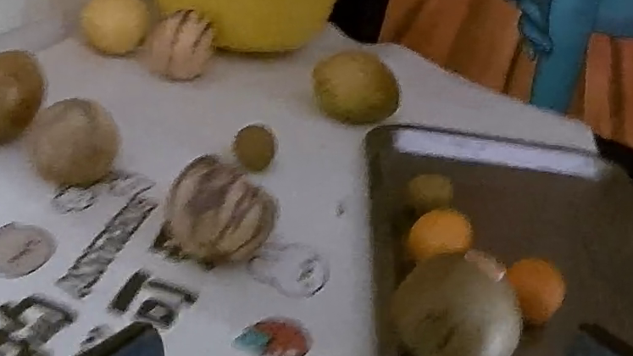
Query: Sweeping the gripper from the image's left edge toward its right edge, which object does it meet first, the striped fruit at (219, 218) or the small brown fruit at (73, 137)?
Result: the small brown fruit
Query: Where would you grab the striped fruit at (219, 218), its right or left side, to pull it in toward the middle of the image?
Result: right
